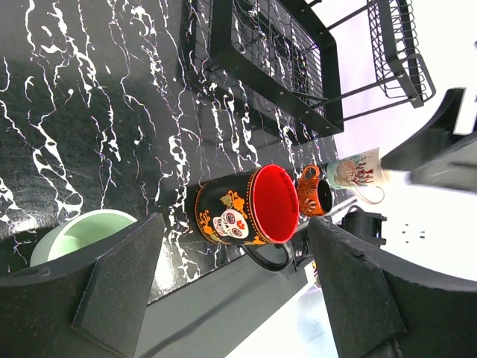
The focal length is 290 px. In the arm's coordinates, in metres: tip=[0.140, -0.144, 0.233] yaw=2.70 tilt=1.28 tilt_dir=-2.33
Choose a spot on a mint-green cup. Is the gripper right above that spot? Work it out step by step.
Mint-green cup: pixel (92, 227)
Spot straight below the gripper: (76, 239)
Offset right in the image ≈ -0.006 m (measured parallel to the ground, though from here the point appears right of the landing spot)
Offset up in the image ≈ 0.008 m
Image right, in the arm's axes = (cos(yaw), sin(yaw)) = (cos(2.70), sin(2.70)) = (-0.904, 0.427)
Image up, in the arm's axes = (-sin(yaw), cos(yaw)) = (-0.427, -0.904)
Move = offset right × image right + offset up × image up = -0.006 × (-0.904, 0.427) + 0.008 × (-0.427, -0.904) = (0.002, -0.010) m
New position = tip + move = (0.140, -0.144) + (0.002, -0.010) = (0.142, -0.154) m
Distance to move = √(0.002² + (-0.010)²) = 0.010 m
Lined up (within 0.02 m)? 0.010 < 0.02, so yes
